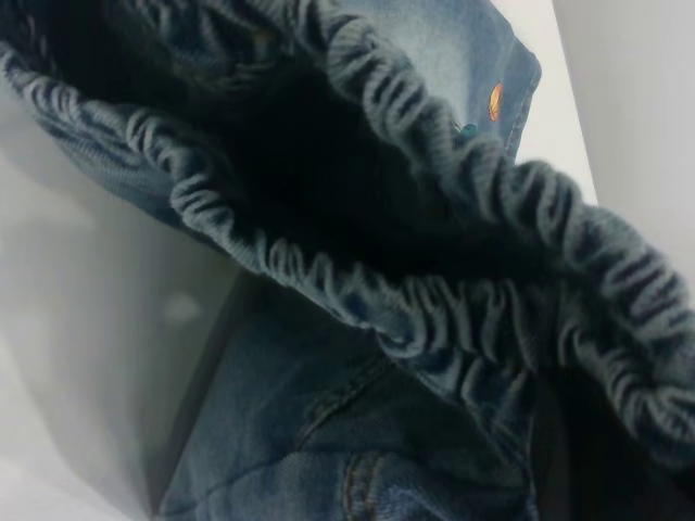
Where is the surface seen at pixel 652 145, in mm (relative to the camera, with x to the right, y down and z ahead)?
(323, -134, 729)

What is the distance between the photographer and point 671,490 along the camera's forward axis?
0.291ft

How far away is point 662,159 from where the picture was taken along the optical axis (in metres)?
0.738

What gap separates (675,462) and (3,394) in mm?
214

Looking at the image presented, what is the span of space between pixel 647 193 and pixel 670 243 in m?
0.097

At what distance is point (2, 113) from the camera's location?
0.210 meters

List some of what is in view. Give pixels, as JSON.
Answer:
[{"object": "waistband", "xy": [434, 315]}]

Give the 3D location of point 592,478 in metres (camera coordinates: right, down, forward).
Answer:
(0.031, 0.027, 0.088)

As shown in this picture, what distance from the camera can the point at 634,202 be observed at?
81.2 cm

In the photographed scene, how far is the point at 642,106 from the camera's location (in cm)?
69.0

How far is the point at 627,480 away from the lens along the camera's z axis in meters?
0.087

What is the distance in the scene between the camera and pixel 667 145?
0.720 meters

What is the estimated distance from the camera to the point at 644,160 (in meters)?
0.750
